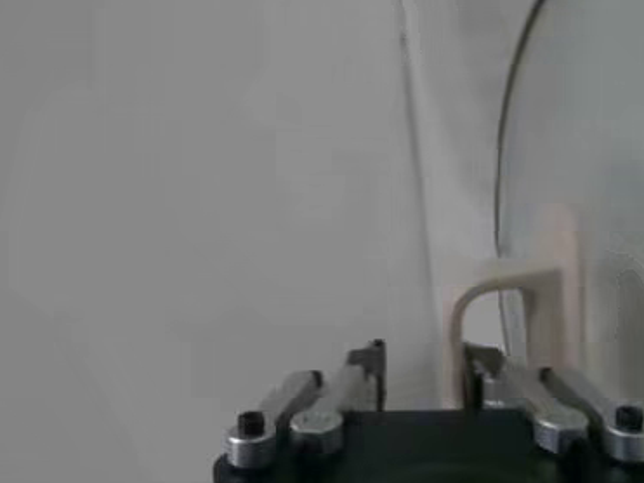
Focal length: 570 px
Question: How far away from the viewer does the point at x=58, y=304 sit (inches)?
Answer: 23.2

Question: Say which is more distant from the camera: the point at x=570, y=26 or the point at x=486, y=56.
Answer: point at x=486, y=56

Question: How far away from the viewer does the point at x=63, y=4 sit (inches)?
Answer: 20.5

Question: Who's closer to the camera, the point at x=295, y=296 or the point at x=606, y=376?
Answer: point at x=606, y=376

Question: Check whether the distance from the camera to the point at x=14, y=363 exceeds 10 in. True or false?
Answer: true

